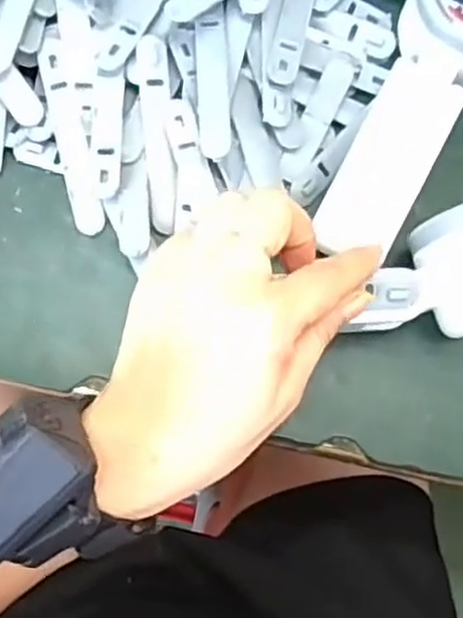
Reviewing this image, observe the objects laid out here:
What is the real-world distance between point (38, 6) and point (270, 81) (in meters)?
0.118

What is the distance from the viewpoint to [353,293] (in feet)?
0.957

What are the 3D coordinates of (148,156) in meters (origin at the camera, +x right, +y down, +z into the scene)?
(-0.041, -0.074, 0.353)

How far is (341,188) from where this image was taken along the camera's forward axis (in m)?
0.344

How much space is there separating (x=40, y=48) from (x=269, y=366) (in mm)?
207

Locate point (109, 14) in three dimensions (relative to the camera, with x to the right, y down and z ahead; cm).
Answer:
(-6.0, -14.4, 35.7)

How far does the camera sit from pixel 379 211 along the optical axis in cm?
34.3

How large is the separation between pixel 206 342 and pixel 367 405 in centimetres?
11.6

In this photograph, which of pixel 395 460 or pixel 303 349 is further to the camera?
pixel 395 460

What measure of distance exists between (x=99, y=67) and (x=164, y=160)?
0.055 m

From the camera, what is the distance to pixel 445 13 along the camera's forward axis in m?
0.340

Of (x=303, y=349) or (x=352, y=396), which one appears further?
(x=352, y=396)

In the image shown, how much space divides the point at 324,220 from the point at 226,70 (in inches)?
3.56

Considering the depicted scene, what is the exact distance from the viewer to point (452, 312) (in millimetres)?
327

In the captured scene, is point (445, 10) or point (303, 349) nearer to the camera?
point (303, 349)

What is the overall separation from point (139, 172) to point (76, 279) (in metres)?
0.061

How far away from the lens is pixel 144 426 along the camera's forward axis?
0.261 metres

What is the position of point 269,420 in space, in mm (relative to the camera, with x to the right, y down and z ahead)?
(15, 43, 270)

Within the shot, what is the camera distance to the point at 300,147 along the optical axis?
0.362m

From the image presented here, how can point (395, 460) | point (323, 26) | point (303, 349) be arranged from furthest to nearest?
point (323, 26) > point (395, 460) > point (303, 349)

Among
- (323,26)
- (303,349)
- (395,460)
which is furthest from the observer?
(323,26)

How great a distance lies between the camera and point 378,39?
15.04 inches

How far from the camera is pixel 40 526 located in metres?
0.231
